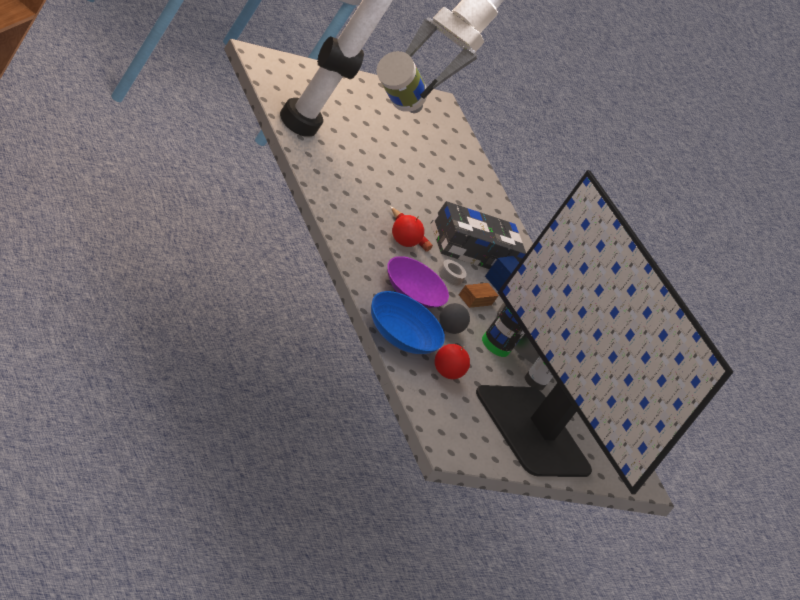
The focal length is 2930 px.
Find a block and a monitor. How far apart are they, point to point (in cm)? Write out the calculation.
Block: pixel (478, 295), depth ≈ 551.9 cm
Monitor: pixel (602, 347), depth ≈ 518.6 cm
Offset across the image ≈ 23.0 cm
Depth offset = 551.9 - 518.6 = 33.3 cm
Distance = sqrt(offset across the image^2 + depth offset^2) = sqrt(23.0^2 + 33.3^2) = 40.5 cm
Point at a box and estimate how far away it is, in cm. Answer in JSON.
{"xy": [475, 236], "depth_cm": 560.7}
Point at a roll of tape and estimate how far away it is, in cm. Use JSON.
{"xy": [452, 272], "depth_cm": 554.6}
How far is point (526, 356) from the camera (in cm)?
548.8
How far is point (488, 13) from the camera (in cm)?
525.2
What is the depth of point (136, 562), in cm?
544.5
